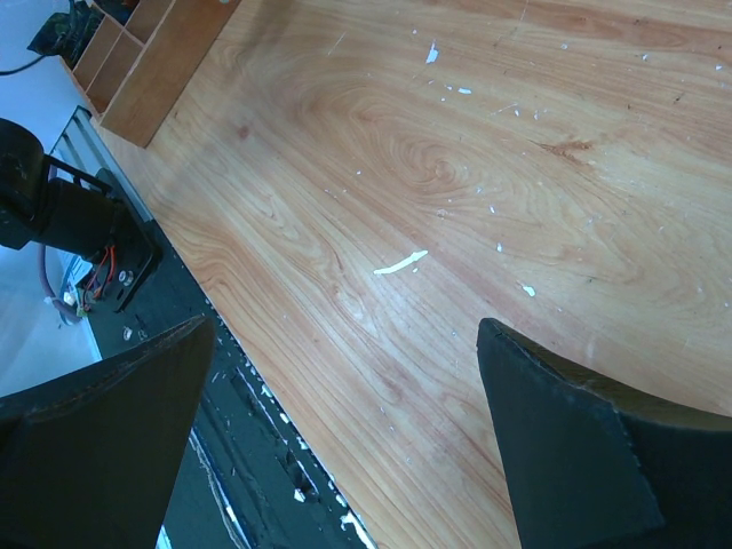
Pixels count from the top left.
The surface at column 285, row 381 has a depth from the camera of 10.5 in.
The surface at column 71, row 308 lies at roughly 17.8 in from the camera.
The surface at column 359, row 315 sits 9.9 in from the camera.
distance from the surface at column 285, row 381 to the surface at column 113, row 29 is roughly 19.5 in
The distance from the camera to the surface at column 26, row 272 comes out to 21.9 in.
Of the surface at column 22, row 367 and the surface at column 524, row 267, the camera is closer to the surface at column 524, row 267.
